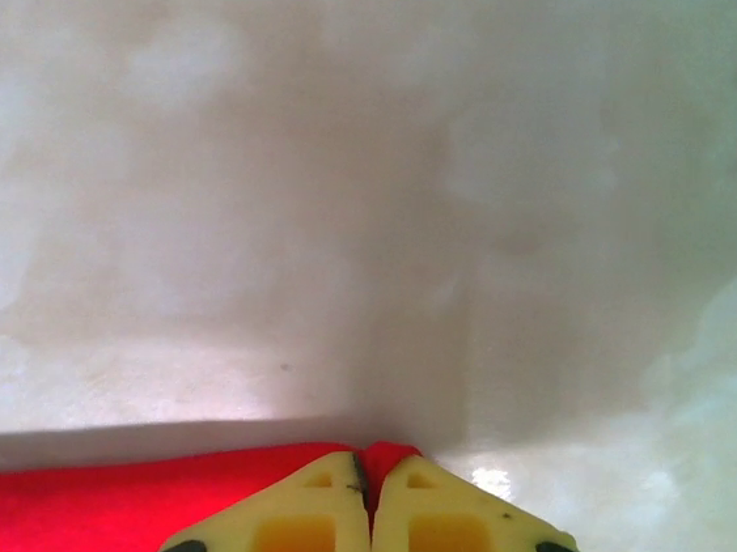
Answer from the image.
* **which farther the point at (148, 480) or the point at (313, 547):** The point at (148, 480).
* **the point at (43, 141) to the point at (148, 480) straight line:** 6.3 centimetres.
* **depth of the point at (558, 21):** 7.6 centimetres.
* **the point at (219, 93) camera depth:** 7.9 centimetres.
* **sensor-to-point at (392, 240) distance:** 8.5 centimetres.
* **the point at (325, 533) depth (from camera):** 7.0 centimetres.
